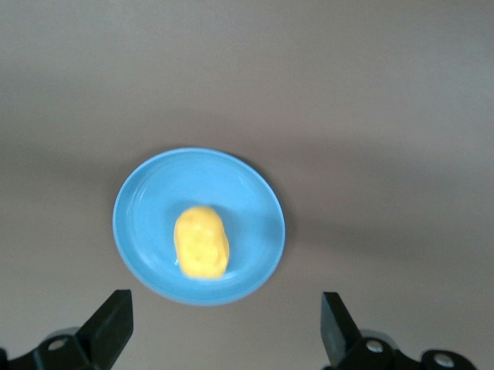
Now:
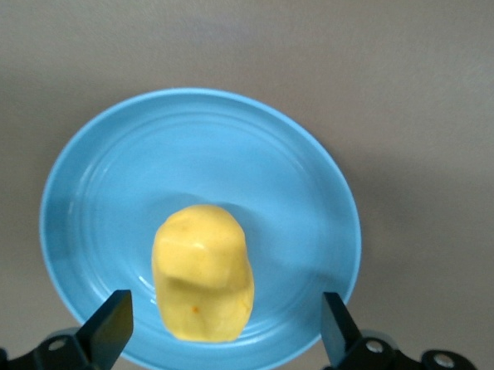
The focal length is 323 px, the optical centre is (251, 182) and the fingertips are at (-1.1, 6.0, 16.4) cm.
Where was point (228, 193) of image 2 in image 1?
[213, 198]
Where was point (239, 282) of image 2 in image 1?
[220, 245]
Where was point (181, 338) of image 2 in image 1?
[191, 276]
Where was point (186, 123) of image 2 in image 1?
[188, 163]
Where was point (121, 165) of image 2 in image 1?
[154, 186]
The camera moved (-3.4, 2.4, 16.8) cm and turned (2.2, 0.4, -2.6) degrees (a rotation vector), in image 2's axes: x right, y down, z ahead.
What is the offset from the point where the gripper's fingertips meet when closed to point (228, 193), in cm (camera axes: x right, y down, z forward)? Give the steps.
In image 1: (213, 198)
Lens distortion: small, but the shift is too small to rely on once the turn is undone
Depth by eye ≈ 20.8 cm
Right of the camera = (x - centre x) × depth / focal length = (228 - 251) × 20.8 / 323 = -1.5 cm
Down from the camera = (y - centre y) × depth / focal length = (193 - 182) × 20.8 / 323 = 0.7 cm
From the fingertips = (right, down, depth) - fingertips = (-1.5, 0.7, 20.8) - (-1.1, 6.0, 16.4) = (-0.4, -5.3, 4.4) cm
Between the fingers? no
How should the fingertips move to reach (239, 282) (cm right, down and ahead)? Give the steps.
In image 1: (220, 245)
Lens distortion: small
Without the rotation = (220, 245) rotated by (-2.2, -0.4, 2.6) degrees = (214, 256)
Parallax in y = 256 - 282 = -26 px
Pixels from centre = 256 - 182 = 74 px
Depth = (focal length × move down - pixels from centre × move ahead) / parallax = (323 × 2.4 - 74 × 16.8) / (-26) = (775.2 - 1243.2) / (-26) = -468 / (-26) = 18.0 cm
Right of the camera = (x - centre x) × depth / focal length = (239 - 251) × 18.0 / 323 = -0.7 cm
Down from the camera = (y - centre y) × depth / focal length = (282 - 182) × 18.0 / 323 = 5.6 cm
From the fingertips = (right, down, depth) - fingertips = (-0.7, 5.6, 18.0) - (-1.1, 6.0, 16.4) = (0.4, -0.4, 1.6) cm
Between the fingers? no
